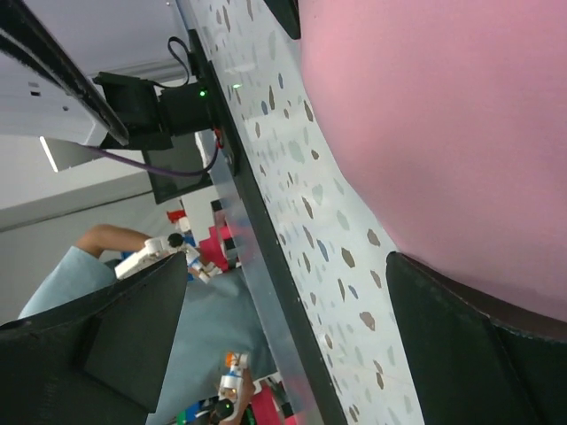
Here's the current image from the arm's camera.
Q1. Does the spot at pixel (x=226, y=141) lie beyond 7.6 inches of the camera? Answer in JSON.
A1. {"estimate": true}

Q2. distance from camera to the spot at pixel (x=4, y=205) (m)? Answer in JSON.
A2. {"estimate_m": 2.100}

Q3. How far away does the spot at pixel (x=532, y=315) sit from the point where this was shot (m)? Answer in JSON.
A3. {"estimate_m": 0.080}

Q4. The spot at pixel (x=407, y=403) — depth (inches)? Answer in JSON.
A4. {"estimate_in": 7.5}

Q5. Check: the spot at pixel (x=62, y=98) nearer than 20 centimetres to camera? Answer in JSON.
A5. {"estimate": false}

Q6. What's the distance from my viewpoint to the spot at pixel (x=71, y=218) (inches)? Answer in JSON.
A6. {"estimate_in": 98.8}

